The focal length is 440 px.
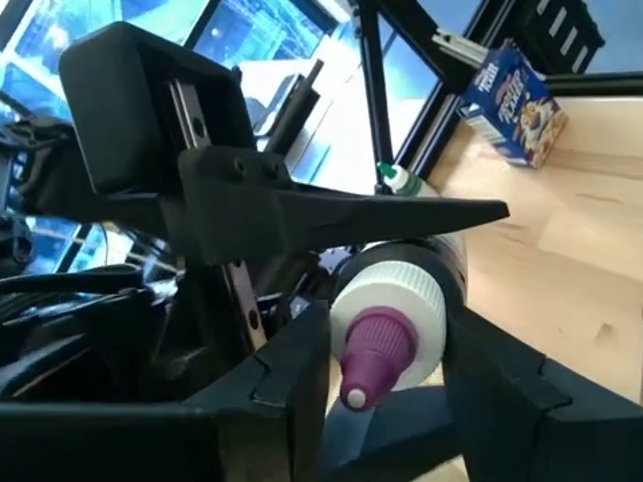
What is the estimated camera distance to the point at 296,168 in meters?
1.018

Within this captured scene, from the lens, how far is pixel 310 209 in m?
0.115

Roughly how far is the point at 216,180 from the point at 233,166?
0.012 metres

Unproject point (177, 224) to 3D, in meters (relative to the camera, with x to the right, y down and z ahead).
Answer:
(-0.044, -0.005, 0.136)

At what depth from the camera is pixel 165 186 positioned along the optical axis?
0.436ft

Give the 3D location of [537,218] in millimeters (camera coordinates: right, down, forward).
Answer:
(238, -24, 464)

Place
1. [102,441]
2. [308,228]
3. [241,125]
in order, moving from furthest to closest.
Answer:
[241,125]
[308,228]
[102,441]

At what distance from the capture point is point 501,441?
0.069 meters

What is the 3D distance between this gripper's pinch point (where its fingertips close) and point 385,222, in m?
0.026

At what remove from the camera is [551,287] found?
41.9 cm

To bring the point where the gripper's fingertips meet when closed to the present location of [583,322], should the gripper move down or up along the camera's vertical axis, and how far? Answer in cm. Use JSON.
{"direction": "down", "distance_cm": 5.4}

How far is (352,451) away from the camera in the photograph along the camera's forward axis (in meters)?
0.120

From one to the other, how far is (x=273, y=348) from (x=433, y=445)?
6.6 centimetres

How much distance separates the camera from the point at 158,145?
0.117m

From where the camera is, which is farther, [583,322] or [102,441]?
[583,322]

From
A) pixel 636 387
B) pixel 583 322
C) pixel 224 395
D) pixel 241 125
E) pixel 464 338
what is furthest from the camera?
pixel 583 322

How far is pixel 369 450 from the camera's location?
0.118 metres

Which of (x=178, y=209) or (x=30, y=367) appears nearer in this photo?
(x=30, y=367)

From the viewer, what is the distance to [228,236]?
0.366 feet

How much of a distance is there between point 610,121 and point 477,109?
0.499 feet

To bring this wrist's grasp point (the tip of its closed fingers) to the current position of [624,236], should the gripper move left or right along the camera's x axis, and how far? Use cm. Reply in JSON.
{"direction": "right", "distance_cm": 26.6}

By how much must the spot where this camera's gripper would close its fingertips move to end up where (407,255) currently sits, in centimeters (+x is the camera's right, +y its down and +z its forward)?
(0.7, -1.7, 0.2)

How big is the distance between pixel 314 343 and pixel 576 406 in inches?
1.70

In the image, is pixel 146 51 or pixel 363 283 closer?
pixel 363 283

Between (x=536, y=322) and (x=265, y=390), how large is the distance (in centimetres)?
42.1

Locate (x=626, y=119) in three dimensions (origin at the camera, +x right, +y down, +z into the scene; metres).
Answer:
(0.318, -0.127, 0.435)

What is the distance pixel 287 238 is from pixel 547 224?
0.420 m
